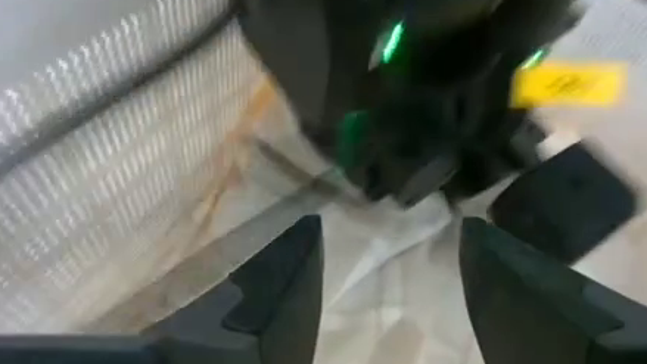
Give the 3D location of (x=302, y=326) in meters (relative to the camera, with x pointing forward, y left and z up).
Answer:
(0.084, 0.003, -0.025)

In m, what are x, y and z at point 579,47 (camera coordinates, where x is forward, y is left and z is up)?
(0.317, -0.179, 0.093)

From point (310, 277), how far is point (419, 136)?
0.12m

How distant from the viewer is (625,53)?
29.6cm

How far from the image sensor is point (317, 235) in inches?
3.77

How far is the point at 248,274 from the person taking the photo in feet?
0.25

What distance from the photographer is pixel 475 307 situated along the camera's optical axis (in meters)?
0.09

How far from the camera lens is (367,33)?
0.423ft

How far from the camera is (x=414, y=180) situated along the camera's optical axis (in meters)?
0.21

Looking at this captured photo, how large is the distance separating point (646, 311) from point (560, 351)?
0.49 inches

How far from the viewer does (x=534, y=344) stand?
7.1 centimetres

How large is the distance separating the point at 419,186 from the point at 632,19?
18.6cm

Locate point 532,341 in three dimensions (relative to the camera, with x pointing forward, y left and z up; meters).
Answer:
(0.072, -0.032, -0.024)

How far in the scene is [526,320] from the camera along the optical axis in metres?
0.07

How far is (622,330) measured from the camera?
0.06 metres
